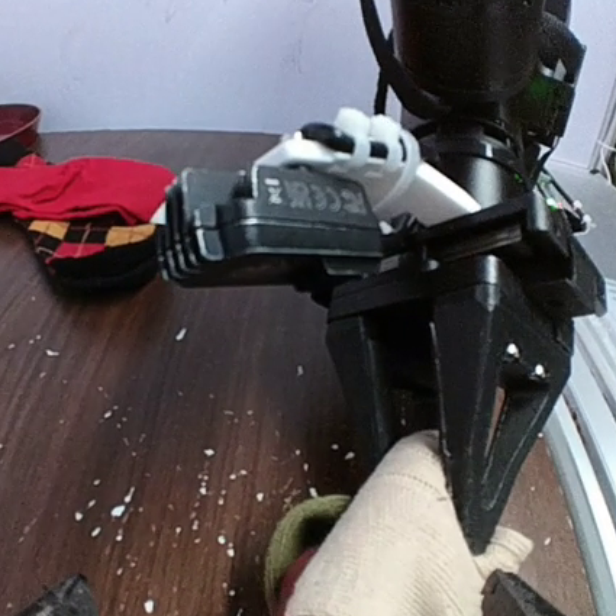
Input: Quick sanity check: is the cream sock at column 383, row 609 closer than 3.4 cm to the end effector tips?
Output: Yes.
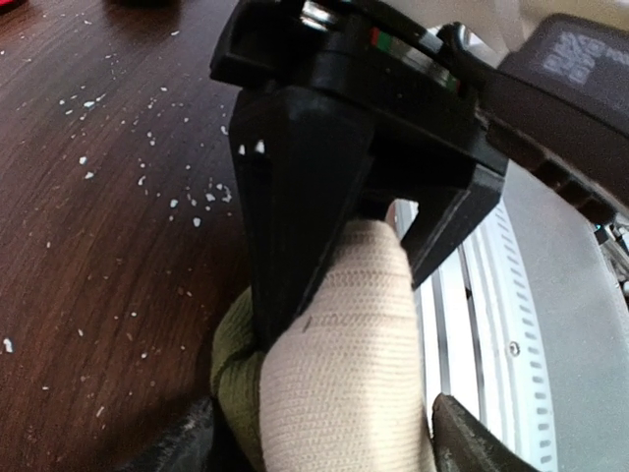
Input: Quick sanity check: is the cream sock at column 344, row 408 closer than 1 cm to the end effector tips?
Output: No.
